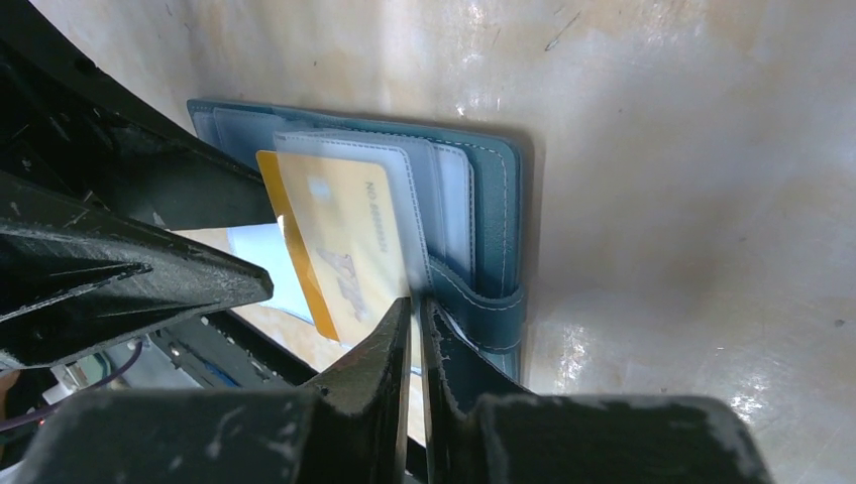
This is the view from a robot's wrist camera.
lateral move to align with the gold card at (x=331, y=199) ... 2.7 cm to the left
the gold card at (x=331, y=199) z distance from camera ... 13.9 cm
